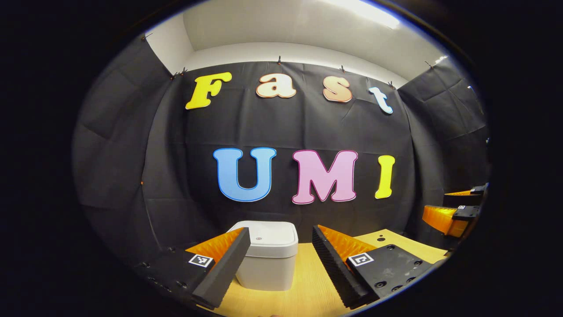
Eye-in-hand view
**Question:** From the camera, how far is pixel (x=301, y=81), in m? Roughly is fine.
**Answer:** 0.73 m.

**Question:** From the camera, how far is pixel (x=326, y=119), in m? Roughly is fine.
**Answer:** 0.72 m.

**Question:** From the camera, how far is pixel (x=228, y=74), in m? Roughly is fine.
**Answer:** 0.71 m.

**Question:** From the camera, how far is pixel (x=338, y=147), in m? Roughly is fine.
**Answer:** 0.71 m.

